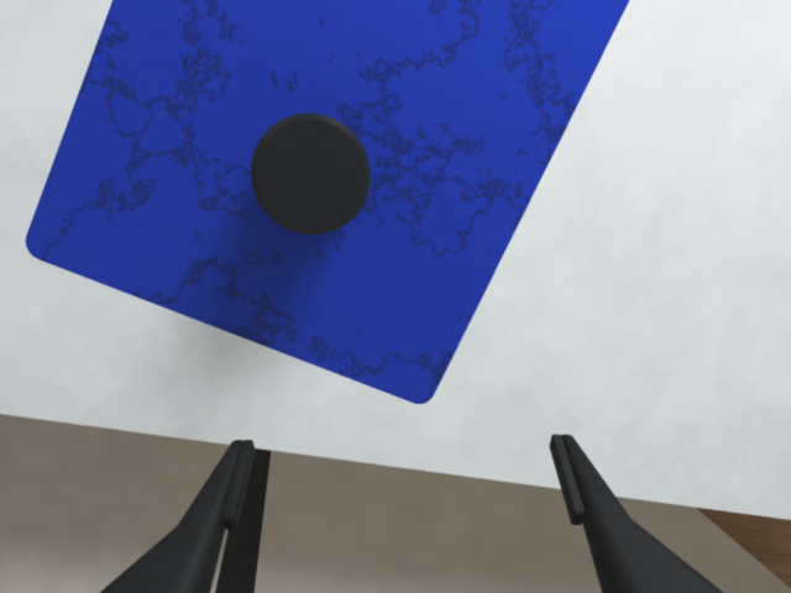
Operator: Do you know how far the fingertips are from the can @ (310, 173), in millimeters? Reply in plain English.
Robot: The can @ (310, 173) is 237 millimetres away.
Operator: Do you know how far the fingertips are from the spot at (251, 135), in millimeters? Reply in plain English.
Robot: The spot at (251, 135) is 355 millimetres away.
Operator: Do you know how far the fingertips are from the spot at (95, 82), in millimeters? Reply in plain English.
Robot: The spot at (95, 82) is 400 millimetres away.
